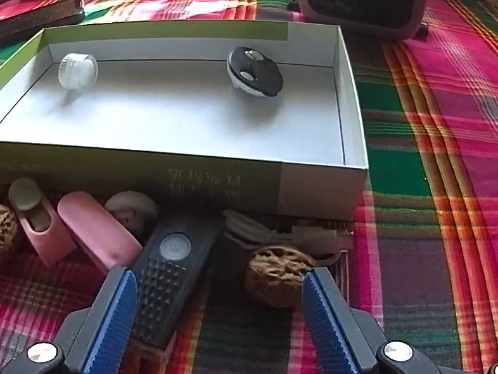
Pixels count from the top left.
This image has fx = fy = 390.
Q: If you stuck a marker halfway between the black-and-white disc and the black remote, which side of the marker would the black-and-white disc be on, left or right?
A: right
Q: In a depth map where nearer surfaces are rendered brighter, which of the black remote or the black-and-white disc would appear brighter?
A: the black remote
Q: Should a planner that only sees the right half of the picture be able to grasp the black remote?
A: no
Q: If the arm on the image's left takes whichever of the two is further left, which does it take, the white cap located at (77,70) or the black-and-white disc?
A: the white cap
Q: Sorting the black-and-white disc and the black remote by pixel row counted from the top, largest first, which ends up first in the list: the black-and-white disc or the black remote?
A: the black remote
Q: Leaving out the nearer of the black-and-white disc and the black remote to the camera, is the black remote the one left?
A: no
